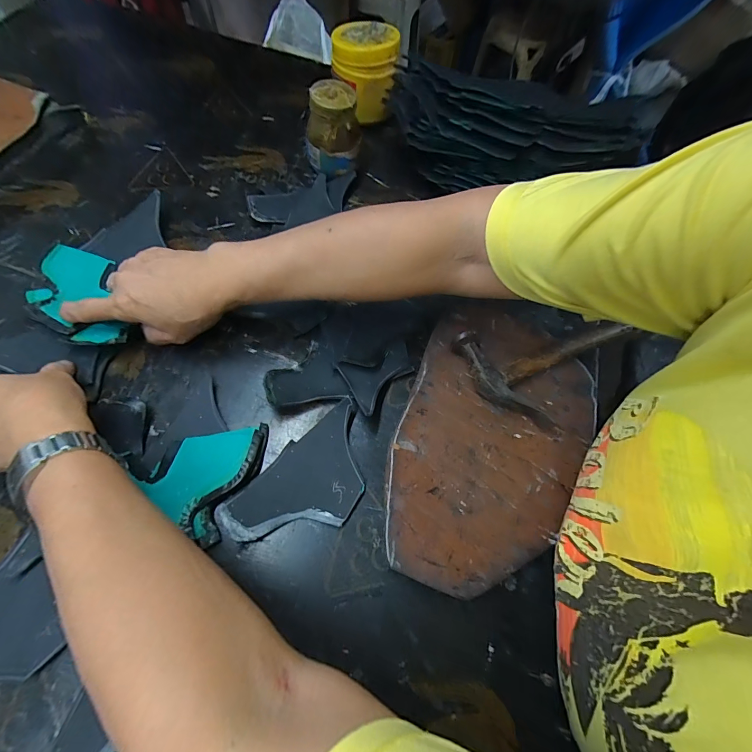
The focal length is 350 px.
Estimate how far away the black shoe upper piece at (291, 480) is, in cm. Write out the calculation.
Edges: (223, 530), (354, 412)
Real size ≈ 15.2 cm
Apparent size = √((354 - 223)² + (530 - 412)²) = 176 px
Distance from the camera = focal length · real size / apparent size = 350 · 15.2 / 176 = 30.2 cm
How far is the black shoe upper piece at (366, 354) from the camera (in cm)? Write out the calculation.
Edges: (371, 305), (371, 416)
Real size ≈ 10.8 cm
Apparent size = 416 - 305 = 111 px
Distance from the camera = focal length · real size / apparent size = 350 · 10.8 / 111 = 34.1 cm
